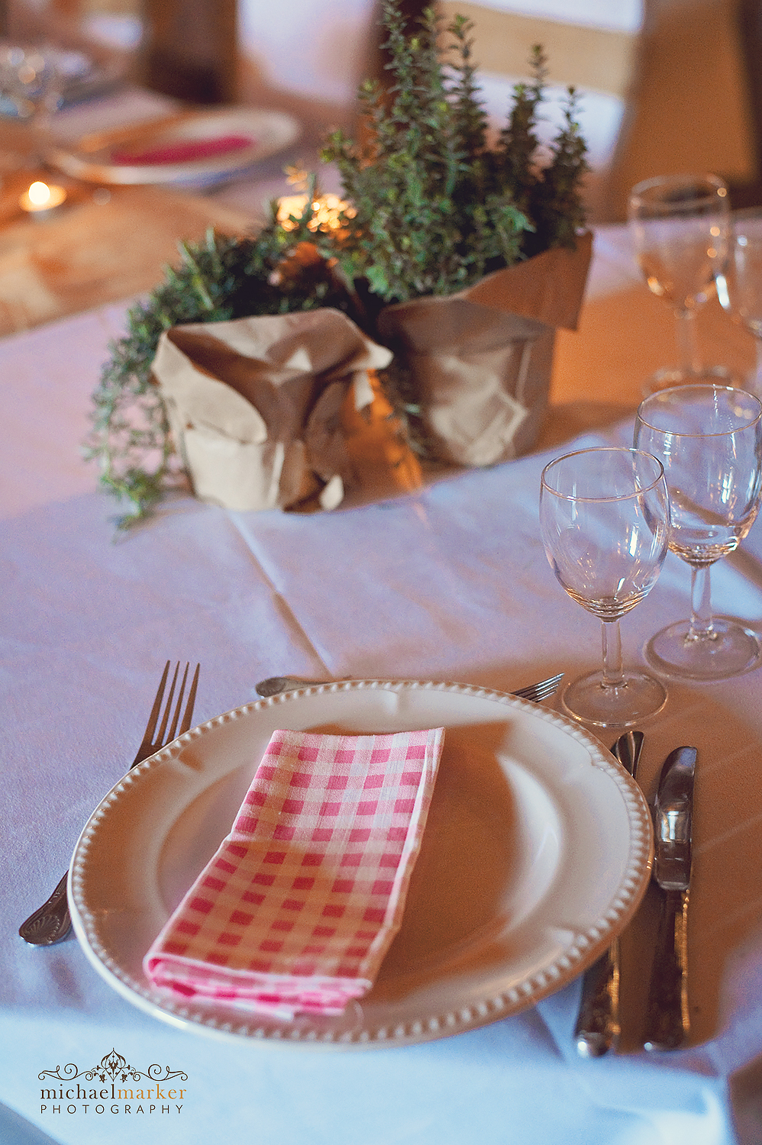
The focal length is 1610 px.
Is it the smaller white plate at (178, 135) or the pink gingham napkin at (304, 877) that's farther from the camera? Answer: the smaller white plate
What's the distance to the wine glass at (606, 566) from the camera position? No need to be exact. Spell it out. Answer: eighty-two centimetres
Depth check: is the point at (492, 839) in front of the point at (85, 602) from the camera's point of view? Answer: yep
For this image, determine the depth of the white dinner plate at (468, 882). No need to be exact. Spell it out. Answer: seventy-four centimetres
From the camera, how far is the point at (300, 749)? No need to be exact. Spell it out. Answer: eighty-one centimetres
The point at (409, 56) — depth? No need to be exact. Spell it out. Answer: ninety-nine centimetres
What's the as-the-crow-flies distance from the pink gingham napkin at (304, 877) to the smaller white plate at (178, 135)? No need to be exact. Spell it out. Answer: one hundred thirty-two centimetres
